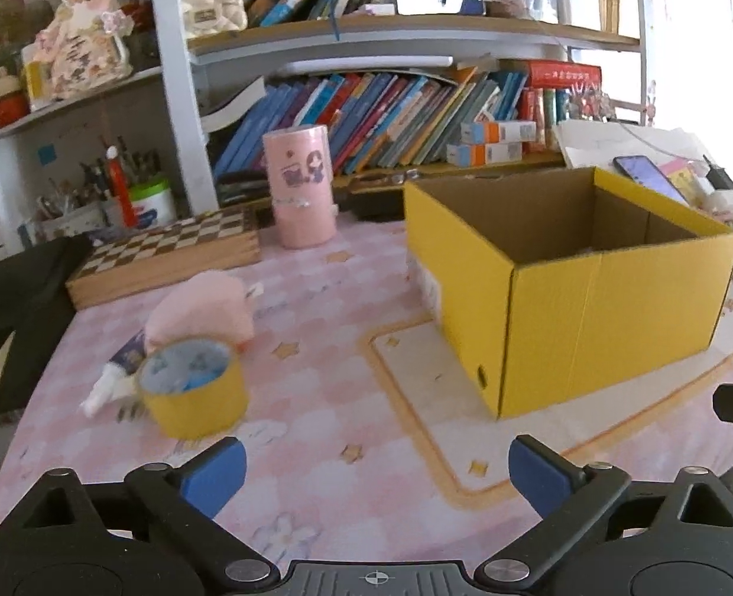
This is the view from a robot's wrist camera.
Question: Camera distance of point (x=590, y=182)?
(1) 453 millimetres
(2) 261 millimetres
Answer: 1

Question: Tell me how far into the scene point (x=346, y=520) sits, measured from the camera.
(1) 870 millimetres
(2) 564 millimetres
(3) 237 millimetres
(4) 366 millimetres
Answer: 3

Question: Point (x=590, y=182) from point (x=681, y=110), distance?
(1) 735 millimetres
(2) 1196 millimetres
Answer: 2

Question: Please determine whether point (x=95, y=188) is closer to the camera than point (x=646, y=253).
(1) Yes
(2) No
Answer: 2

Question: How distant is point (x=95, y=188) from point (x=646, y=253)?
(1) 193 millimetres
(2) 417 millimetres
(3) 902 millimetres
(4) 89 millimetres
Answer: 3

